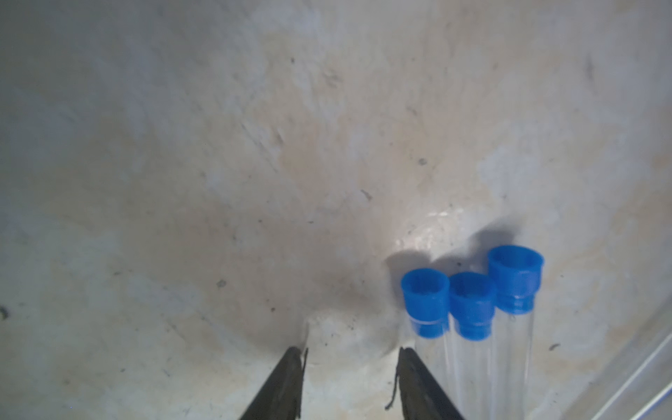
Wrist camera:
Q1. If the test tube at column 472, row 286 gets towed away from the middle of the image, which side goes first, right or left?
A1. Right

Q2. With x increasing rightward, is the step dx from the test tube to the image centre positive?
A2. No

